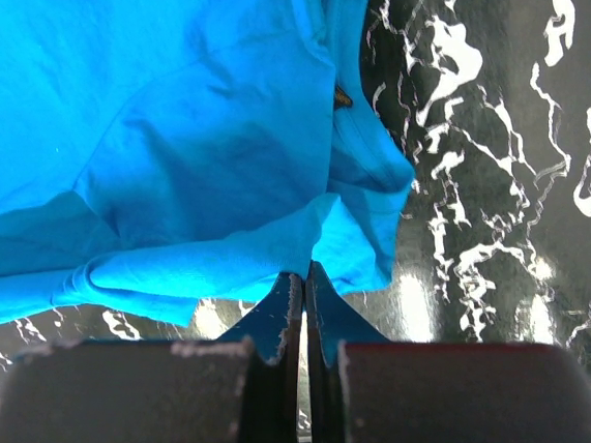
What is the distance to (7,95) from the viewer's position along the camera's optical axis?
0.254m

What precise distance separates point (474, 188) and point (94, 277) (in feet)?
0.796

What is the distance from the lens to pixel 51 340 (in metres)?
0.398

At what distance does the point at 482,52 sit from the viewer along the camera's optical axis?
0.214 meters

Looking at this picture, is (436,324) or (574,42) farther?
(436,324)

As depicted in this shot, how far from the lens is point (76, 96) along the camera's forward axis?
24.7cm

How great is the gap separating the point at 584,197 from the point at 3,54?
36.6cm

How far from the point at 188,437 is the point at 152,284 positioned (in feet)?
0.682

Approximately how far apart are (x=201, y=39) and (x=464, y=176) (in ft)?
0.583

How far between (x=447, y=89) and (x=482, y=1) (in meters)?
0.046

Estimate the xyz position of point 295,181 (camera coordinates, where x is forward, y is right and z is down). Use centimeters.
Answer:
(25.7, 0.0, -2.5)

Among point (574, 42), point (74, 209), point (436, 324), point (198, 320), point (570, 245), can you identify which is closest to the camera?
point (574, 42)

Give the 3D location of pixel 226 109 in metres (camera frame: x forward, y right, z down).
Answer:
(0.243, -0.041, -0.067)

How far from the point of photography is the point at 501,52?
21.3 centimetres

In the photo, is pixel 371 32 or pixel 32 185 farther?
pixel 32 185

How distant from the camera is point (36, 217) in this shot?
0.300 meters

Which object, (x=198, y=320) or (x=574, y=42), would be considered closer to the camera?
(x=574, y=42)

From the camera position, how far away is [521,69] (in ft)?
0.710

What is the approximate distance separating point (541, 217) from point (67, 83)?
1.023 feet

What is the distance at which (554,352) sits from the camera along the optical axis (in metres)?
0.034

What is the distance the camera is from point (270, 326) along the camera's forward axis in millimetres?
87

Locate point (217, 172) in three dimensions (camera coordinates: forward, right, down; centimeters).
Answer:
(26.7, -5.1, -3.2)

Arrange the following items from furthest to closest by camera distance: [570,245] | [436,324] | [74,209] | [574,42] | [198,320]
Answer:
1. [198,320]
2. [436,324]
3. [74,209]
4. [570,245]
5. [574,42]
